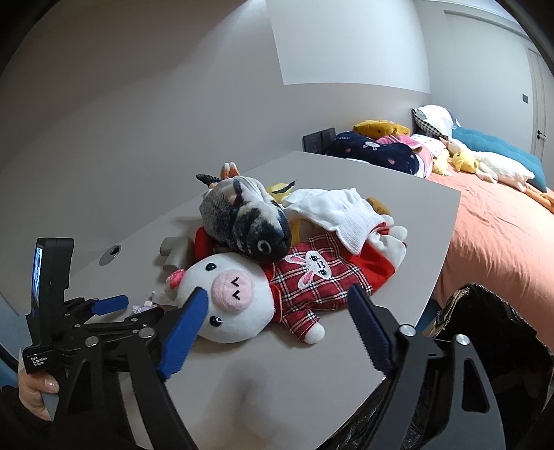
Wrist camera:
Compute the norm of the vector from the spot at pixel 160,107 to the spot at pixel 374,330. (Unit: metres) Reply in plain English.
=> Around 0.500 meters.
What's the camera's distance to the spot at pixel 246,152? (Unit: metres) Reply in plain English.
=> That's 0.535 meters.
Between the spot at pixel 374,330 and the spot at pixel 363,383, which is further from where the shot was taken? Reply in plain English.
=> I think the spot at pixel 363,383.
